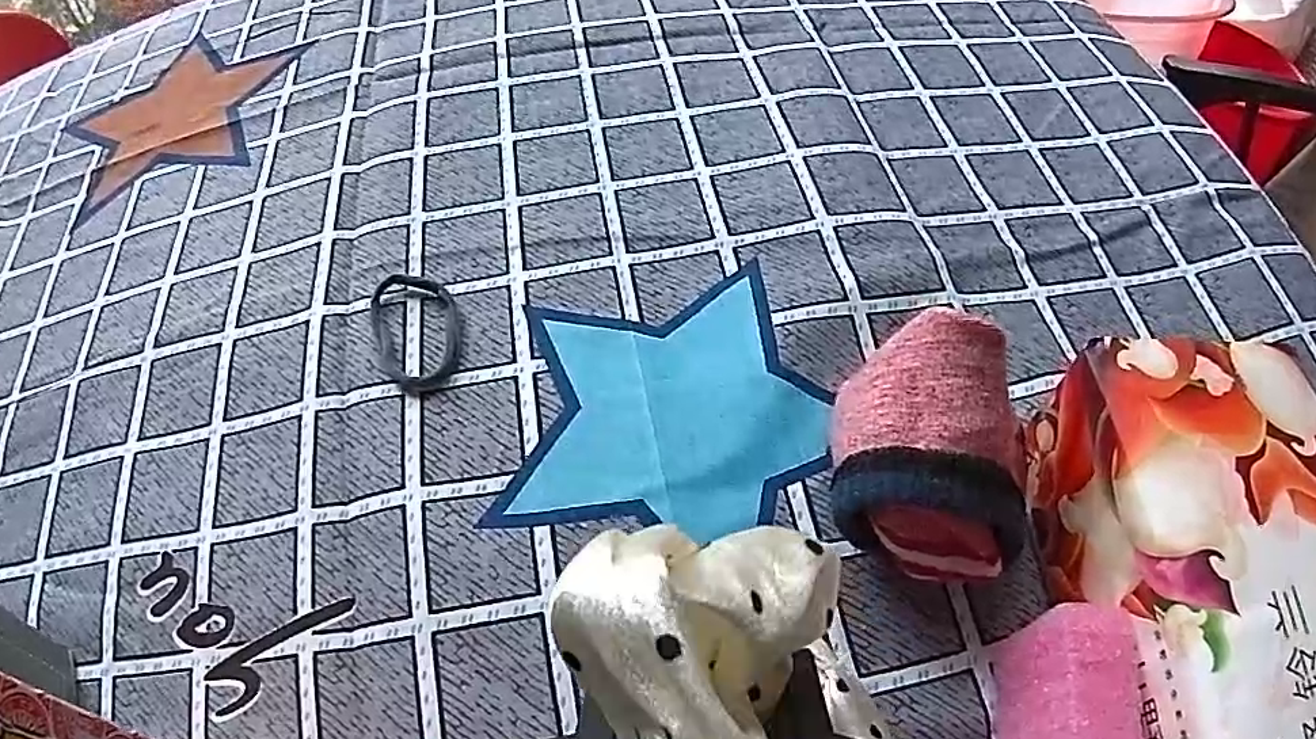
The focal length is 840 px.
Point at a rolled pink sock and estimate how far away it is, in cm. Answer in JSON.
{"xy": [931, 446], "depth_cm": 20.8}
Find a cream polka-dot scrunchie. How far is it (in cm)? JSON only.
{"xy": [700, 738], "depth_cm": 8.1}
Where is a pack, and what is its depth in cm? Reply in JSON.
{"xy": [1250, 616], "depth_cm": 16.9}
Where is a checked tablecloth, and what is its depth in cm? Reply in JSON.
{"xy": [666, 114], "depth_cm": 34.8}
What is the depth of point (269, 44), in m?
0.39
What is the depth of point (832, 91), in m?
0.35
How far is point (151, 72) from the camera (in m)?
0.38
